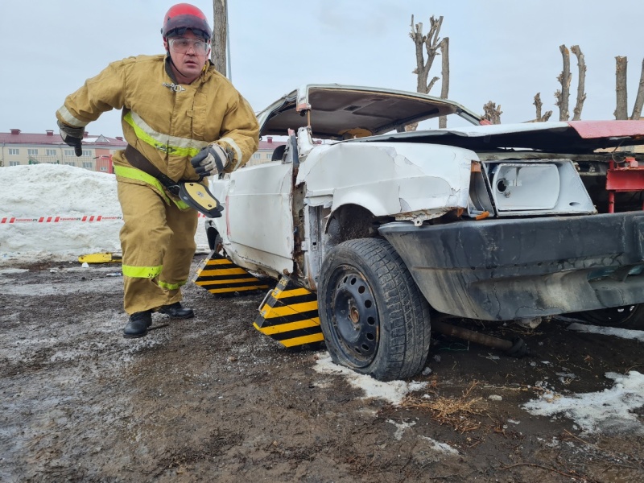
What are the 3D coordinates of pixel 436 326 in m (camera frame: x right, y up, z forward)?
(0.61, -0.45, 2.52)

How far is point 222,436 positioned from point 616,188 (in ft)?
6.60

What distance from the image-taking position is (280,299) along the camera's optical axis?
115 inches

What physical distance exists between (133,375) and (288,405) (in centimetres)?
103

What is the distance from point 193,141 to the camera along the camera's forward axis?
10.8 ft

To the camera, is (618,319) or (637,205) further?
(618,319)

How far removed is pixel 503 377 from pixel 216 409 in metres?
1.43

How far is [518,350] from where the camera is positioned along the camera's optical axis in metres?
2.60

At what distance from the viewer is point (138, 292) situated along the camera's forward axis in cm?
320

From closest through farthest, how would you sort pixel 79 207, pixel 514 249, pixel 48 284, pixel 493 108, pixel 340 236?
pixel 514 249 < pixel 340 236 < pixel 48 284 < pixel 79 207 < pixel 493 108

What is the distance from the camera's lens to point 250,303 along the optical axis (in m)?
4.59

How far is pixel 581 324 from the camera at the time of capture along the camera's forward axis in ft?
10.5

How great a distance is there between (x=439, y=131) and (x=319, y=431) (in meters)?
1.34

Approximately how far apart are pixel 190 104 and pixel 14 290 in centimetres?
381

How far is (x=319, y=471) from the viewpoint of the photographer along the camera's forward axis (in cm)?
165

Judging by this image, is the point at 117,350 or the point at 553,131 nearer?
the point at 553,131

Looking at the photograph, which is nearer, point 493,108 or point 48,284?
point 48,284

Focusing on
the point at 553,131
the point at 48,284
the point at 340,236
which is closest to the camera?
the point at 553,131

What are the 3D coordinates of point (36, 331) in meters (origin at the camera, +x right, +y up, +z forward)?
(-2.20, -0.69, 3.64)

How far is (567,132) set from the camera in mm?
2156

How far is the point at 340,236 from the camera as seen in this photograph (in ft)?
9.41

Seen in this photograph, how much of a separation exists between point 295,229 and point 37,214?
26.9 ft

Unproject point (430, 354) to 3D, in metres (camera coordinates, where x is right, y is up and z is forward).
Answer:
(0.62, -0.65, 2.70)
